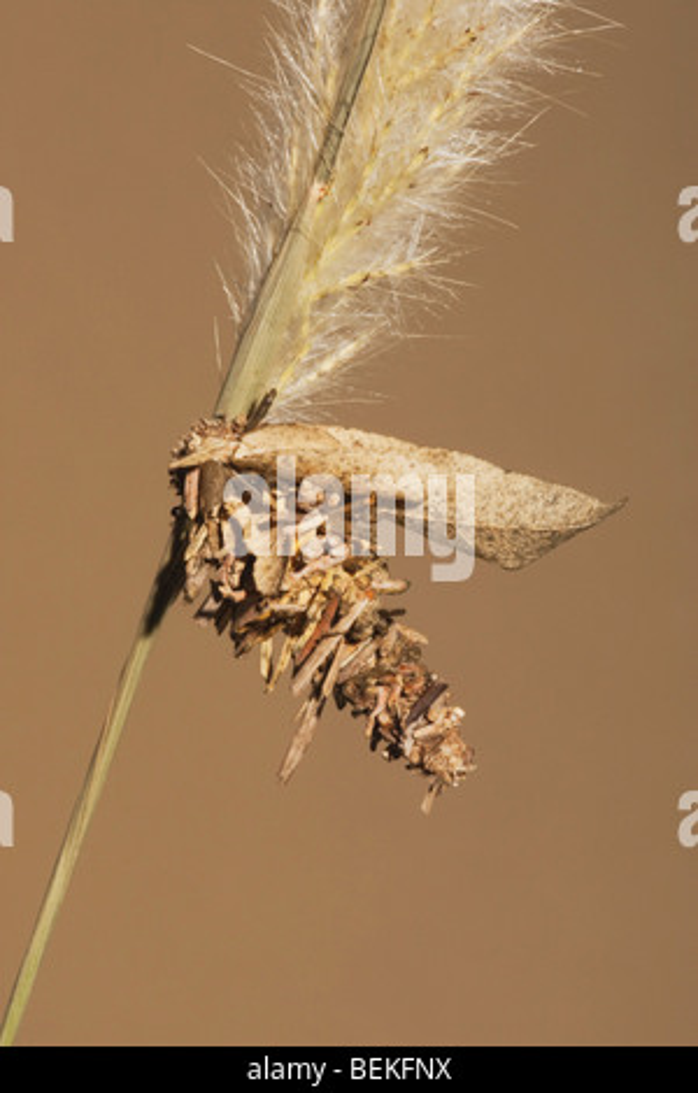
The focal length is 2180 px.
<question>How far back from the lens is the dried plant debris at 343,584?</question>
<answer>151 mm.</answer>
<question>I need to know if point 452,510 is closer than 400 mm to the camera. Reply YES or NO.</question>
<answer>YES.</answer>
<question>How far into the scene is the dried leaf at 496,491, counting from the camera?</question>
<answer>150 mm.</answer>
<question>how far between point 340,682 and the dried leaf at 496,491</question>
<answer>17 mm.</answer>
